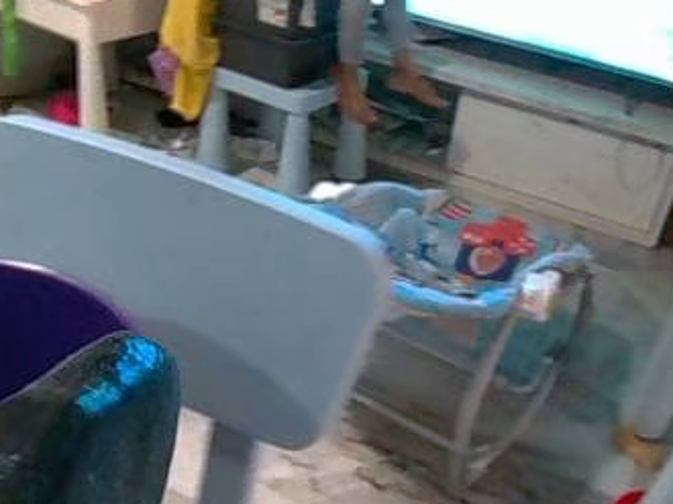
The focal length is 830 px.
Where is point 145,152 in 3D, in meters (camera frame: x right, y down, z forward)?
(-0.144, -0.075, 0.646)

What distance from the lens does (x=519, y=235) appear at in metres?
1.542

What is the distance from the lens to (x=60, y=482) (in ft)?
0.222

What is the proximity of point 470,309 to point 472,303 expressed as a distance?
0.050 feet

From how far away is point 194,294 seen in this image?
2.093 feet

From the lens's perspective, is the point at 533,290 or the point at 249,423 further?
the point at 533,290

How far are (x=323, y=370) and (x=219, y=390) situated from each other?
95 millimetres

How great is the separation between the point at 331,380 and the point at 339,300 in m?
0.062

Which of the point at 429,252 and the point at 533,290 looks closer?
the point at 533,290

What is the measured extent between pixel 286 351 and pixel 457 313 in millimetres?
492

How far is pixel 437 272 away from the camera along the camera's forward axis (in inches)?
60.05

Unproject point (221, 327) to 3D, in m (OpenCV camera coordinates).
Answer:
(-0.087, 0.058, 0.634)

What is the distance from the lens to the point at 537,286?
1181 millimetres

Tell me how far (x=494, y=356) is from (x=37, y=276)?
2.372 ft

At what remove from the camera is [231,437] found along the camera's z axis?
66.3 cm

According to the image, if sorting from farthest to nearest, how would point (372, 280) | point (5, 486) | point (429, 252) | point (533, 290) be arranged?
1. point (429, 252)
2. point (533, 290)
3. point (372, 280)
4. point (5, 486)

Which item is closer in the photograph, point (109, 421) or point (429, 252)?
point (109, 421)

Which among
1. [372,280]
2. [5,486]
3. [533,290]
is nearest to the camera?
[5,486]

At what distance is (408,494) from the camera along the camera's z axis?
1.215m

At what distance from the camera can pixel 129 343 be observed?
9.7 centimetres

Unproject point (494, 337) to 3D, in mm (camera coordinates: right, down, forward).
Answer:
(224, 121, 1157)

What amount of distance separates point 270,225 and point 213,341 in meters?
0.109

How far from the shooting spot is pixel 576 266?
138.7 cm
